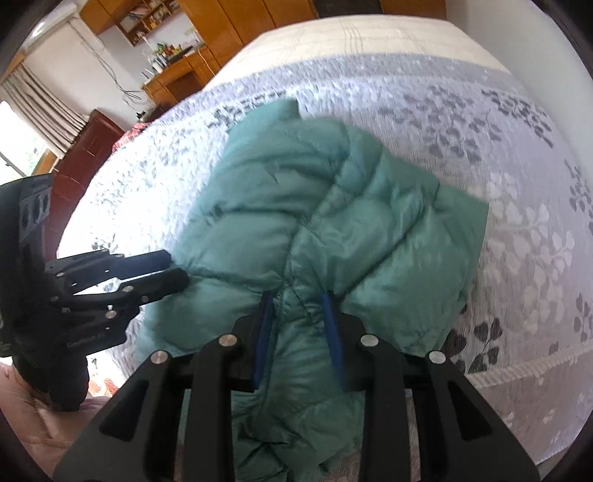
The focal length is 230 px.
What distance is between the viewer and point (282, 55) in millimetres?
610

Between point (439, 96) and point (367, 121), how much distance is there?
0.645ft

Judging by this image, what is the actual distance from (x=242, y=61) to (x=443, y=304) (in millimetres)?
1033

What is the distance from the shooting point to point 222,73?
2.290 ft

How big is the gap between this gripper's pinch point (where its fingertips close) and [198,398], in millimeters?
84

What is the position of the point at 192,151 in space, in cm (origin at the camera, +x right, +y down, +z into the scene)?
(-20.5, -18.6, 40.2)

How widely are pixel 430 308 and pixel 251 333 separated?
111 mm

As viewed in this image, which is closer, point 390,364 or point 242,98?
point 390,364

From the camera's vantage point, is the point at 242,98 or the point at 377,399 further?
the point at 242,98

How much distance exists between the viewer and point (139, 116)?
87.45 inches

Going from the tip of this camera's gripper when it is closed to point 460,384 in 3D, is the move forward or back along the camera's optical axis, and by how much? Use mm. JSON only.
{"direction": "back", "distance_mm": 79}

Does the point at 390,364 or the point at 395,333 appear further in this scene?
the point at 395,333

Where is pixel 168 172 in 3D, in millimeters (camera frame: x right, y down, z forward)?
(-262, -147, 406)

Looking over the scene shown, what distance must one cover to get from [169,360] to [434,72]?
2.132ft

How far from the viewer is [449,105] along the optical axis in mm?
293

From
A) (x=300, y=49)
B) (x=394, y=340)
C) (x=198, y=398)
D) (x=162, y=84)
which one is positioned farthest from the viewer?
(x=162, y=84)

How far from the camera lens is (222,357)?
7.0 cm

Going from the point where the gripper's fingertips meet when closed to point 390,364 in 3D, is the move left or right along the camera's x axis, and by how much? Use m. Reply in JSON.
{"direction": "right", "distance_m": 0.032}

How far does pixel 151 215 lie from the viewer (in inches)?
14.42

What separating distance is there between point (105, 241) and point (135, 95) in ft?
10.79

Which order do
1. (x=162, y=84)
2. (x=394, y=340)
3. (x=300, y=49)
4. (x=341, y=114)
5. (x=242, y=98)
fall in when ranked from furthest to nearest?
1. (x=162, y=84)
2. (x=300, y=49)
3. (x=242, y=98)
4. (x=341, y=114)
5. (x=394, y=340)

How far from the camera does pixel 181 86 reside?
7.380 feet

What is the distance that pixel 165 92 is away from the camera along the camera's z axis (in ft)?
7.54

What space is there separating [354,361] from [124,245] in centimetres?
46.6

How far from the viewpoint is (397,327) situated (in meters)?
0.12

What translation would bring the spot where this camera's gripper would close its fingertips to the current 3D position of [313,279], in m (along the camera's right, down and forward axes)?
(0.011, -0.014, 0.013)

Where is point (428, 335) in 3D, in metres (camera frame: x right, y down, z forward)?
(0.089, 0.060, 0.122)
